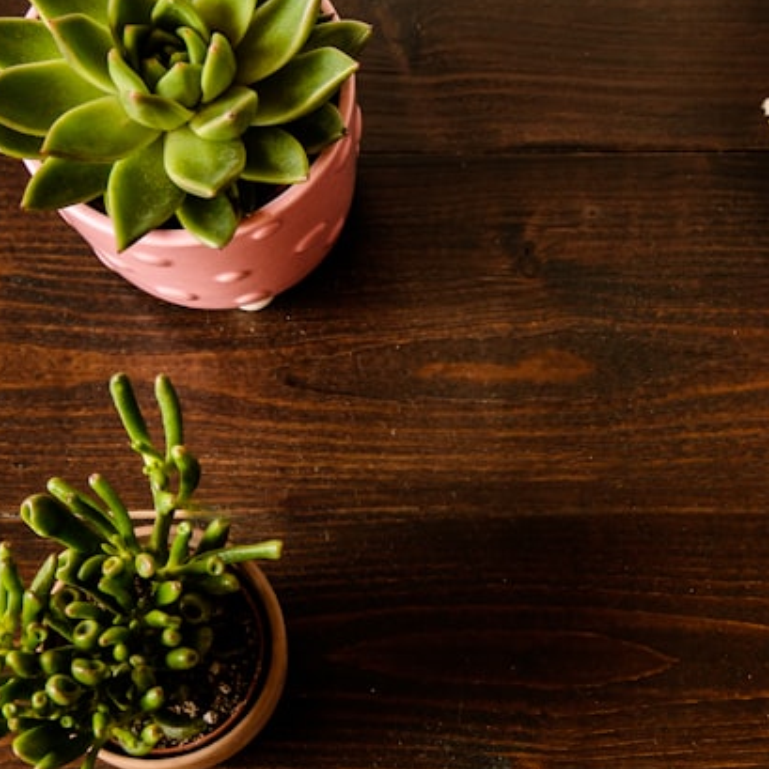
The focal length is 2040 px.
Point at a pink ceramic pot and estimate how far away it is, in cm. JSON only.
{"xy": [249, 247], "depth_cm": 59.3}
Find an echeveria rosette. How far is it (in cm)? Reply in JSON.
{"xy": [166, 55], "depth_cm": 55.8}
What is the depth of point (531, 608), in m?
0.65
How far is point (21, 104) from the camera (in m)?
0.56
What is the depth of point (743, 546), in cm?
65.9
